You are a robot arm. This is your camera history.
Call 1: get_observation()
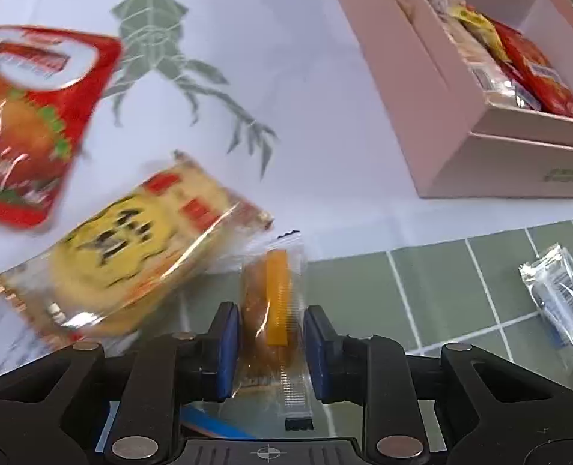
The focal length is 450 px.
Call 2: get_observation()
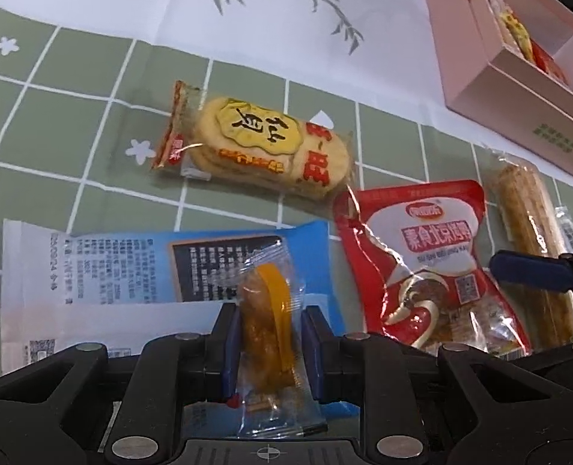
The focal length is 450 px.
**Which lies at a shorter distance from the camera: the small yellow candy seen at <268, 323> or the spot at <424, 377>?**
The spot at <424, 377>.

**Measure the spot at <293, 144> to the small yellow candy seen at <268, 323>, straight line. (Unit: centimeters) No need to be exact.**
10 cm.

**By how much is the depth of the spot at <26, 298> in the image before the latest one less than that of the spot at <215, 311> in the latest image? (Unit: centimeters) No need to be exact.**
4 cm.

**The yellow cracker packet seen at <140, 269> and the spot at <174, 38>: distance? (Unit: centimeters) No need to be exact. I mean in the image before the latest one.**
16 cm.

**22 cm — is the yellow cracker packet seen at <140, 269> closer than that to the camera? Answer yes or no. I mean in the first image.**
Yes.

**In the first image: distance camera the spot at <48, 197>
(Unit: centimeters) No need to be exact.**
17 cm.

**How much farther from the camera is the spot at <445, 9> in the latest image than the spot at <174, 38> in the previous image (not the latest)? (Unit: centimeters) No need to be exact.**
9 cm.

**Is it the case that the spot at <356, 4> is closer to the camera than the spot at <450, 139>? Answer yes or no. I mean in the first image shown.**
No.

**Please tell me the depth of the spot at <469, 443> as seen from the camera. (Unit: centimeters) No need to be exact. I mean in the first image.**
6 cm.

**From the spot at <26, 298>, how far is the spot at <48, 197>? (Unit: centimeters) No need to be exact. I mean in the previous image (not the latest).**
6 cm.

